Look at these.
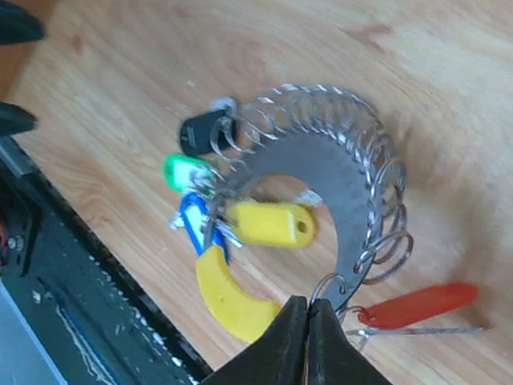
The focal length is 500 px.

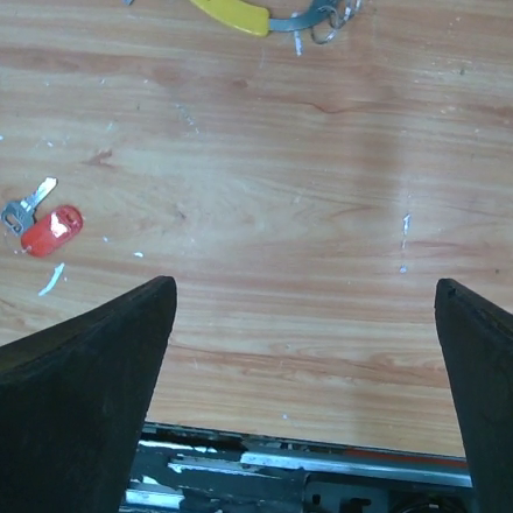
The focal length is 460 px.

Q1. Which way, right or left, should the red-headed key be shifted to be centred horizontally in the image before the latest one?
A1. left

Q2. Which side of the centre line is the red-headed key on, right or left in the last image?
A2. left

